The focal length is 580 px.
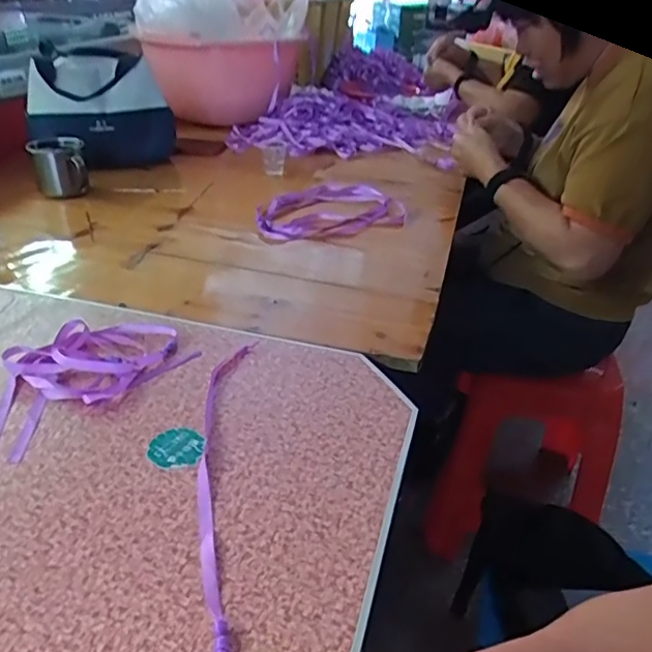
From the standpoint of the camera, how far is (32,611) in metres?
0.35

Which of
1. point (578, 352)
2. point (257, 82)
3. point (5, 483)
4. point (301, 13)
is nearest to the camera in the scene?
point (5, 483)

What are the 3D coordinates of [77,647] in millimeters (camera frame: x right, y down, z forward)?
(-144, 186, 334)

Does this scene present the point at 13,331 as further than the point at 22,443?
Yes

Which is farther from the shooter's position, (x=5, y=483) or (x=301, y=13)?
(x=301, y=13)

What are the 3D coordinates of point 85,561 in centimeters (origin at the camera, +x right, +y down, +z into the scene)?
(-15.9, 15.5, 38.1)

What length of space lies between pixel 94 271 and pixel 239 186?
0.43 metres

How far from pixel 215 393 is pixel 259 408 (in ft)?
0.15

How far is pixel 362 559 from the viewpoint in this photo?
389 mm

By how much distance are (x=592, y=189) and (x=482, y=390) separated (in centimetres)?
45.2

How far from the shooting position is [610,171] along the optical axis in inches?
29.38

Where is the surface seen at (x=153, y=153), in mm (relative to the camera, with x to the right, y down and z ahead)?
(-332, -332, 1112)

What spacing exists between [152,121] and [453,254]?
1.991 ft

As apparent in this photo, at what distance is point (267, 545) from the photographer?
39.6cm

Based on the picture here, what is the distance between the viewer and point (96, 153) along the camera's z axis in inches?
42.56

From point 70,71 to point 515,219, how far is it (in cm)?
79.9

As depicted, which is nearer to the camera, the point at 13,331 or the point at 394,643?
the point at 13,331

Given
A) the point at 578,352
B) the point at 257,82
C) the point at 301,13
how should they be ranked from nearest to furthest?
the point at 578,352, the point at 257,82, the point at 301,13

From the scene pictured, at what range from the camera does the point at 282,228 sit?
0.84 m

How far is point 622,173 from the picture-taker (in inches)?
30.17

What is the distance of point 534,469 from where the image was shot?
1422 mm

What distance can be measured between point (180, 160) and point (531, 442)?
3.350ft

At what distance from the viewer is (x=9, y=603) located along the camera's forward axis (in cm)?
35.5
